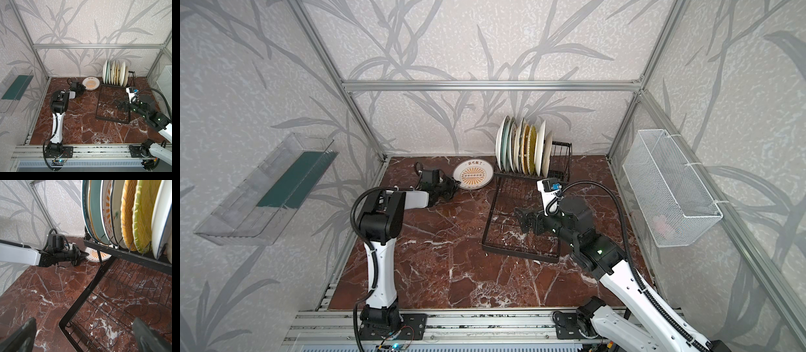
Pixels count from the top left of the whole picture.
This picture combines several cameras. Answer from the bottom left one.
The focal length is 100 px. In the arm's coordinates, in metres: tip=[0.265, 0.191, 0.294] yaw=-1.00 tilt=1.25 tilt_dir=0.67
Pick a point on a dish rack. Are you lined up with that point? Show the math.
Dish rack: at (128, 254)
Spot straight below the gripper: (111, 351)
Offset right in the image ≈ 0.078 m
Offset up in the image ≈ 0.108 m
Image right, in the arm's axes = (cos(yaw), sin(yaw)) = (cos(-1.00), sin(-1.00)) = (0.540, -0.841)
Image up, in the arm's axes = (-sin(yaw), cos(yaw)) = (0.841, 0.540)
Move = offset right × image right + offset up × image up = 0.078 × (0.540, -0.841) + 0.108 × (0.841, 0.540) = (0.133, -0.007) m
Target = tip + move = (0.265, 0.191) + (0.133, -0.007) = (0.398, 0.184) m
Length of the move = √(0.133² + (-0.007)²) = 0.133 m
Lined up (within 0.02 m)? 0.133 ≥ 0.02, so no
